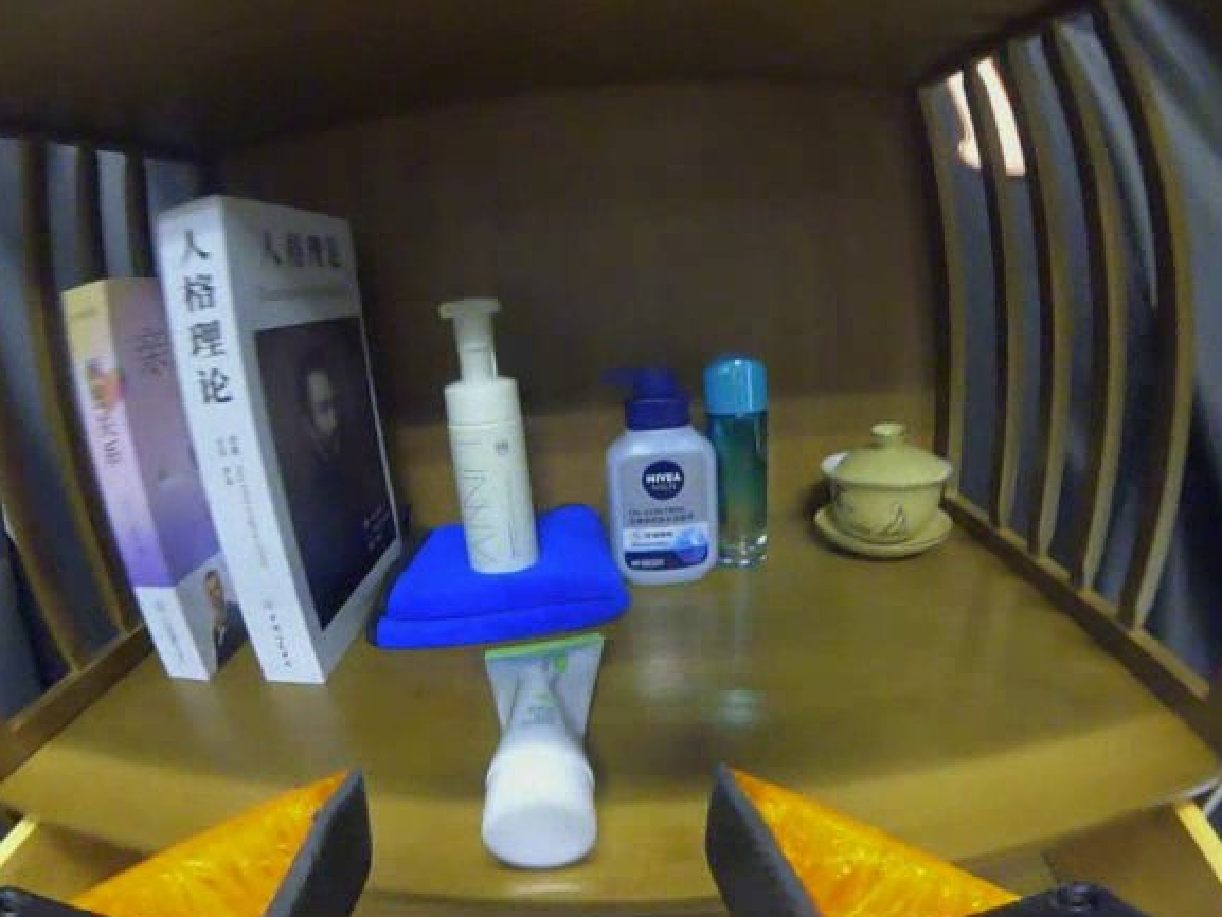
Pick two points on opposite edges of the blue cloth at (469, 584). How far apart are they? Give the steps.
True size ≈ 12.8 cm
Edges: (388, 599), (613, 560)
Size in the image = √((613 − 388)² + (599 − 560)²) = 228 px
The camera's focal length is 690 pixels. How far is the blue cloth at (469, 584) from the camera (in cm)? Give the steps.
Distance = focal length × true size ÷ size in the image = 690 × 12.8 ÷ 228 = 38.7 cm
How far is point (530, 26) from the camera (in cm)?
28.9
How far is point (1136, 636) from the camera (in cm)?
23.1
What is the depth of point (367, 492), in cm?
41.8
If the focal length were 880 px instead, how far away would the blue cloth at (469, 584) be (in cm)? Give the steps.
Distance = focal length × true size ÷ size in the image = 880 × 12.8 ÷ 228 = 49.4 cm
